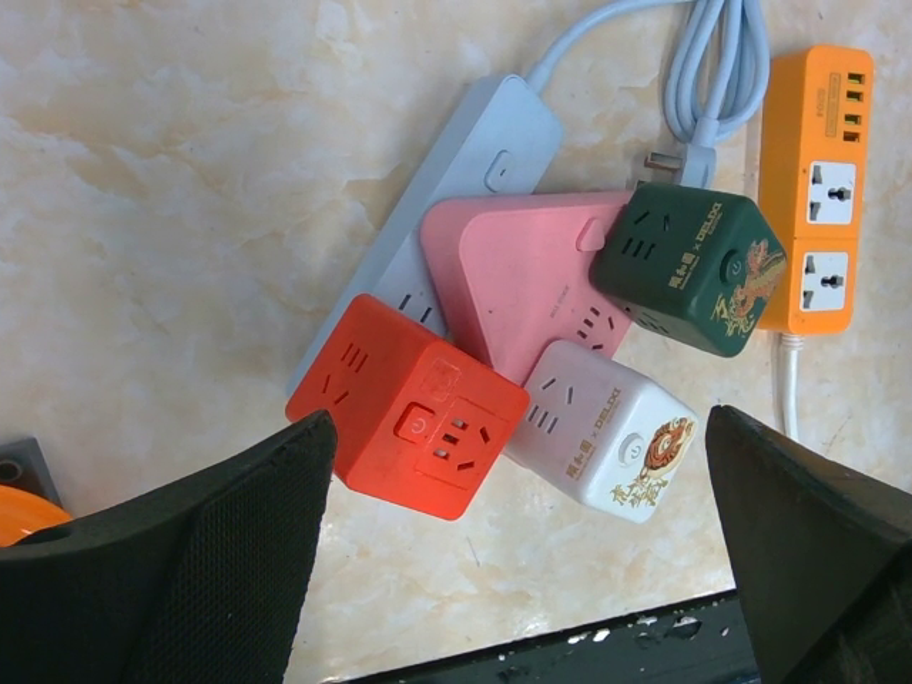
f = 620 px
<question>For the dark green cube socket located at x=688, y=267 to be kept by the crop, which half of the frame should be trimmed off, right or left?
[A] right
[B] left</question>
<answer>B</answer>
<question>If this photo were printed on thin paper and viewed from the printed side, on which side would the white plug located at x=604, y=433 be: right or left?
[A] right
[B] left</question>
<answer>A</answer>
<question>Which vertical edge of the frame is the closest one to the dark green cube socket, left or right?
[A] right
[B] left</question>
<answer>A</answer>
